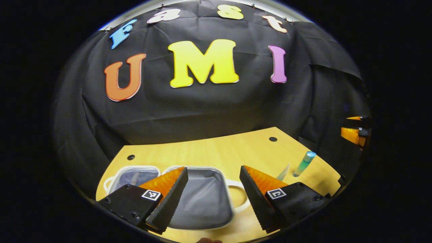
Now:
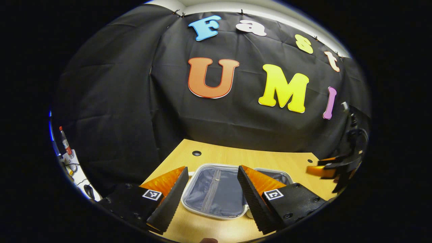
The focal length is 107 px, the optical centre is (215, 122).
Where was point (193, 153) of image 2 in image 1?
[128, 158]
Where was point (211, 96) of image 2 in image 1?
[126, 97]
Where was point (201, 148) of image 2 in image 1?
[135, 151]
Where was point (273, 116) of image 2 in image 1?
[195, 96]
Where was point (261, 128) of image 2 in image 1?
[185, 114]
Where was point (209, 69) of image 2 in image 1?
[120, 71]
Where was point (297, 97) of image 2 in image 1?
[222, 65]
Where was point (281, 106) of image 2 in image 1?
[202, 81]
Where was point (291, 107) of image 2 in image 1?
[216, 79]
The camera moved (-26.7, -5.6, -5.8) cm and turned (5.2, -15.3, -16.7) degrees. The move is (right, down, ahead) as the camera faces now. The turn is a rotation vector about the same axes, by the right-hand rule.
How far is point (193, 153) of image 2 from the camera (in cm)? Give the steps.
Match in image 1: (128, 158)
Lens distortion: too large to triangulate
Depth by eye ≈ 54.5 cm
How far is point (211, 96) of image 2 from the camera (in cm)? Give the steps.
Match in image 1: (126, 97)
Lens distortion: too large to triangulate
Depth by eye ≈ 58.9 cm
